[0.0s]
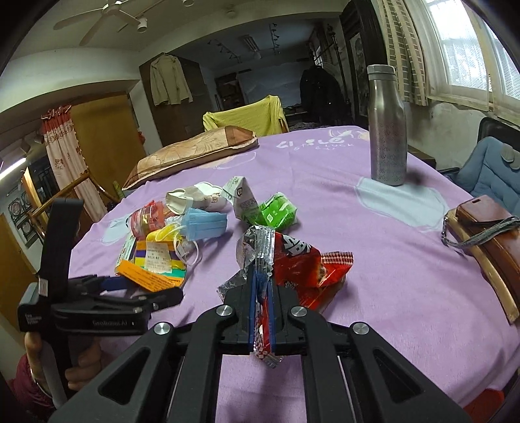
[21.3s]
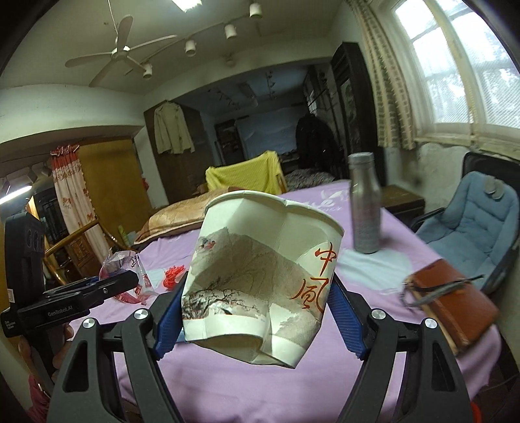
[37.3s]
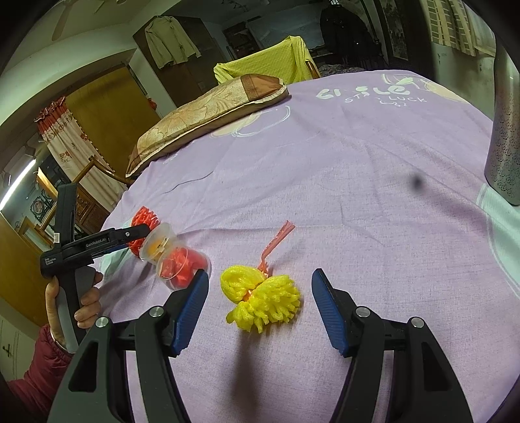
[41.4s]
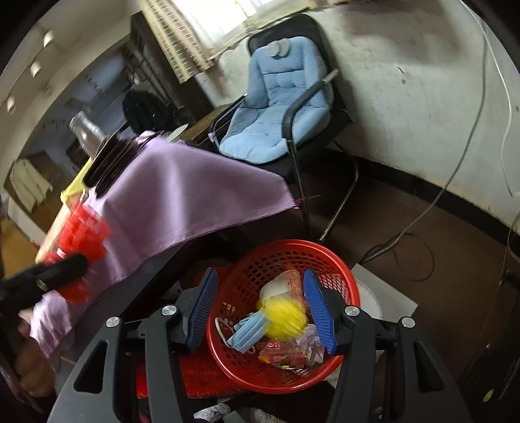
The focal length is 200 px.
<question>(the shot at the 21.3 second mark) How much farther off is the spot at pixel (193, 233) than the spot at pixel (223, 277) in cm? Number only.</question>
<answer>71.4</answer>
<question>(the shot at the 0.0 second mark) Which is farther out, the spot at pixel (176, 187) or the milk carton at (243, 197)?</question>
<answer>spot at pixel (176, 187)</answer>
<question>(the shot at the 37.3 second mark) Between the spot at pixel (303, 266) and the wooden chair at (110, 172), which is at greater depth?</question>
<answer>wooden chair at (110, 172)</answer>
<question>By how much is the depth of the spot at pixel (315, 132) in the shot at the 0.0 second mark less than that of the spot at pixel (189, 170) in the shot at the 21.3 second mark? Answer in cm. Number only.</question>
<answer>185.5</answer>
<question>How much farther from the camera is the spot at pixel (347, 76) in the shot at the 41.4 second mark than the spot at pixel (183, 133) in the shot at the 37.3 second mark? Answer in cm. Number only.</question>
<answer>8.9</answer>
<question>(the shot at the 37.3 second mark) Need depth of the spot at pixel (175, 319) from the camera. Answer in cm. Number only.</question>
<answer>7.1</answer>
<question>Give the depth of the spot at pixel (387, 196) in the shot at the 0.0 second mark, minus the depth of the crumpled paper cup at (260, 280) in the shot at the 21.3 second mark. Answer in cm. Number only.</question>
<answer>16.6</answer>
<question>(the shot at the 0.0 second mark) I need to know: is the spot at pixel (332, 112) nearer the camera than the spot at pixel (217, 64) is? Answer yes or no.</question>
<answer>yes</answer>
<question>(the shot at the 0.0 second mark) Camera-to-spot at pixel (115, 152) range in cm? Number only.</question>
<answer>180.9</answer>
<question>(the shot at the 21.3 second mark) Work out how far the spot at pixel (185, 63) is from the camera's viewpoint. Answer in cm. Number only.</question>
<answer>180.7</answer>
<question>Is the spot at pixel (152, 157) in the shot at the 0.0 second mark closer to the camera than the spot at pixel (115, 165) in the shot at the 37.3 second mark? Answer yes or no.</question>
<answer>yes</answer>
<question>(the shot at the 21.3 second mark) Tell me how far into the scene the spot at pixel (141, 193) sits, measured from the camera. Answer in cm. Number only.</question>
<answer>242.9</answer>
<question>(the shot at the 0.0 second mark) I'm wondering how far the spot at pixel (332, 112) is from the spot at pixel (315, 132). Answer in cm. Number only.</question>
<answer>185.3</answer>
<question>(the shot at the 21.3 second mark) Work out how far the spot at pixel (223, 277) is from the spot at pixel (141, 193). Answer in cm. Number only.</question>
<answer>290.5</answer>
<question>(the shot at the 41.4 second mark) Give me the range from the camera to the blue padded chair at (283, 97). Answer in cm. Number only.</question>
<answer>81.3</answer>
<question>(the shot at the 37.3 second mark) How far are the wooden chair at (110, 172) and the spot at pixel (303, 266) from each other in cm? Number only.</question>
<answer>124.2</answer>
